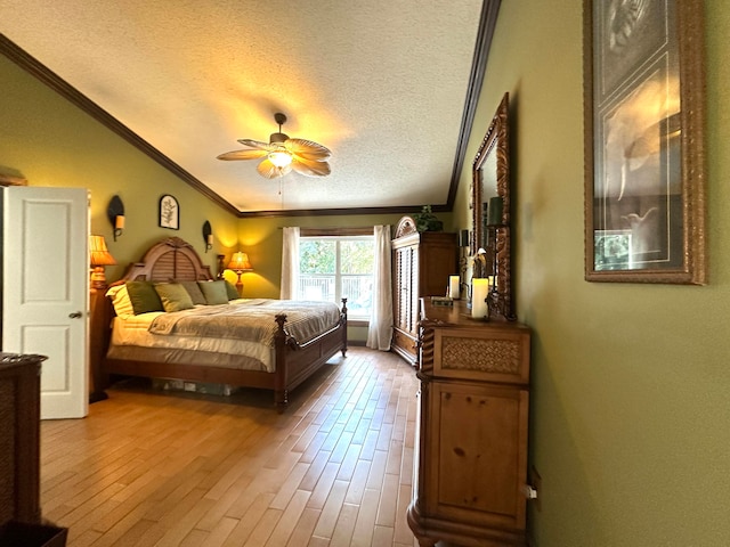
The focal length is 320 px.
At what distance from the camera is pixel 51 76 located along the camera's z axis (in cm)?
299

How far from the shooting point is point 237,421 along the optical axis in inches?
109

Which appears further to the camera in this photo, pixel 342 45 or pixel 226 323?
pixel 226 323

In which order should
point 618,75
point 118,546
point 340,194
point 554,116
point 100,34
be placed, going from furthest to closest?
point 340,194
point 100,34
point 118,546
point 554,116
point 618,75

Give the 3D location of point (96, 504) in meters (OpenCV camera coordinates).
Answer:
(-1.49, 1.28, 1.76)

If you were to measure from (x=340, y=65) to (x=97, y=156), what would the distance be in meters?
2.91

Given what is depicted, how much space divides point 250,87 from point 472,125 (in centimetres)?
213

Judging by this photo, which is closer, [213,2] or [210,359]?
[213,2]

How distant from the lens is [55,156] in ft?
10.2

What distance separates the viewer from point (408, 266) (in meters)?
4.76

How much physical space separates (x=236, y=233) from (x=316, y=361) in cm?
360

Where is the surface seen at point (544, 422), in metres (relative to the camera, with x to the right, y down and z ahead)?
(0.74, 0.61, 1.31)

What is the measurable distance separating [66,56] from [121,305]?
2.38 metres

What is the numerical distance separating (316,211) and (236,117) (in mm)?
2558

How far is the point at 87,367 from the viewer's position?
2.87 metres

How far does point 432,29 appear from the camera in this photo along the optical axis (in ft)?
7.41

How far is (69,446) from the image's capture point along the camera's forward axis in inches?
92.6

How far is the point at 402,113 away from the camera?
10.5 feet

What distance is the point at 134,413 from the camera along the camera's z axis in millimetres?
2920

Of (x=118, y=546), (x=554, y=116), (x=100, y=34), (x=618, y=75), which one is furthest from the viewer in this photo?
(x=100, y=34)

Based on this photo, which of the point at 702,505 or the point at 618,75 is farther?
the point at 618,75

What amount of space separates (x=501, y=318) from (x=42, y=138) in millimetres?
4287

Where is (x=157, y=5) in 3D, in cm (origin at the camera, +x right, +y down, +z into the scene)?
(-145, -188, 222)
